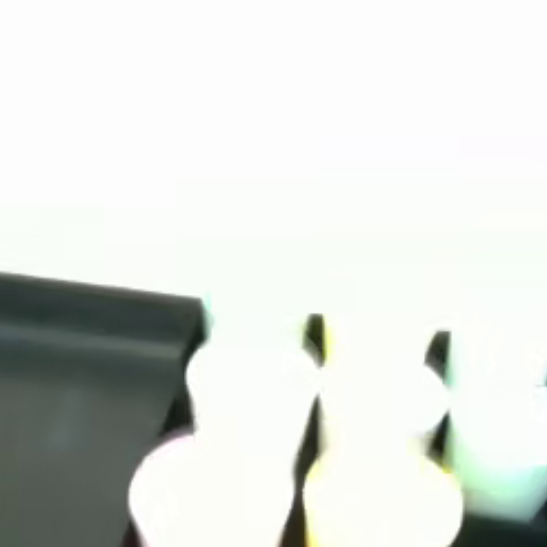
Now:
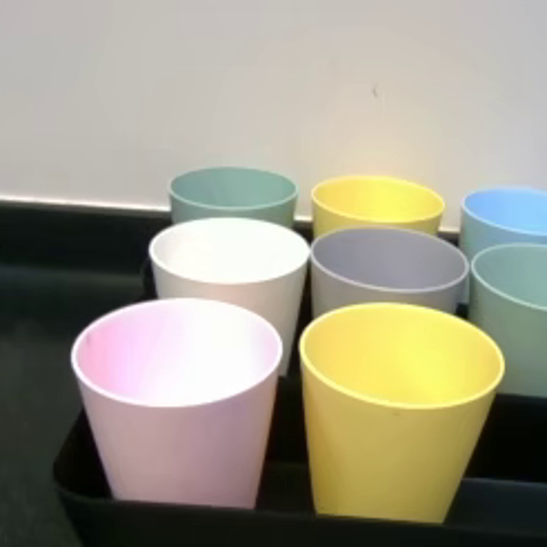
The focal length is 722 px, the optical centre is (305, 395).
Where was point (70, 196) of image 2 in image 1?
[115, 274]
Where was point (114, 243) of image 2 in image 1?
[152, 320]
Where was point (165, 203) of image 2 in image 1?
[198, 286]
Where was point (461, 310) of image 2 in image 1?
[438, 438]
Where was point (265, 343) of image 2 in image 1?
[279, 490]
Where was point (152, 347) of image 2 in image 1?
[191, 483]
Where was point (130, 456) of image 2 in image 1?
out of view
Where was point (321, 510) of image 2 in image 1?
out of view
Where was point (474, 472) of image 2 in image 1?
out of view
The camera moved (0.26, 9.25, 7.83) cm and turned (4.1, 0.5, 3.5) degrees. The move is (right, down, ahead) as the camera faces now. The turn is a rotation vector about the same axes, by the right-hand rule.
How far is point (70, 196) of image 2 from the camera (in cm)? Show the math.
Match in image 1: (115, 274)
Lens distortion: small
Corrected for the turn = (115, 274) rotated by (-4.1, -0.5, -3.5) degrees = (105, 338)
Disparity in y = 338 - 196 = 142 px
Pixels from centre = 338 - 395 = -57 px
Depth = (focal length * move down - pixels from centre * move ahead) / disparity = (722 * 9.25 - (-57) * 7.83) / 142 = (6678.5 - (-446.31)) / 142 = 7124.81 / 142 = 50.2 cm
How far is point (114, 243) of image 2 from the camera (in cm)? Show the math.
Match in image 1: (152, 320)
Lens distortion: small
Corrected for the turn = (152, 320) rotated by (-4.1, -0.5, -3.5) degrees = (143, 381)
Disparity in y = 381 - 243 = 138 px
Pixels from centre = 381 - 395 = -14 px
Depth = (focal length * move down - pixels from centre * move ahead) / disparity = (722 * 9.25 - (-14) * 7.83) / 138 = (6678.5 - (-109.62)) / 138 = 6788.12 / 138 = 49.2 cm
